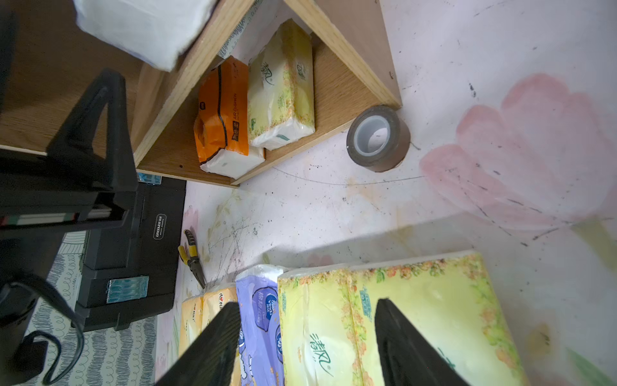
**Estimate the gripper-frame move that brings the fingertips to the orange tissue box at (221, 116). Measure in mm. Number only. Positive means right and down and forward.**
[-120, -37, 251]

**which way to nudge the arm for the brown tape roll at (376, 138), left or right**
right

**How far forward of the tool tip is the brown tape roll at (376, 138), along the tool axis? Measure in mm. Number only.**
160

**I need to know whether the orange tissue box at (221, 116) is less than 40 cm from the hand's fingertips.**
Yep.

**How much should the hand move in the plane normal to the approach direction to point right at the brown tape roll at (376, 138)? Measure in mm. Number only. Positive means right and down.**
[72, -31]

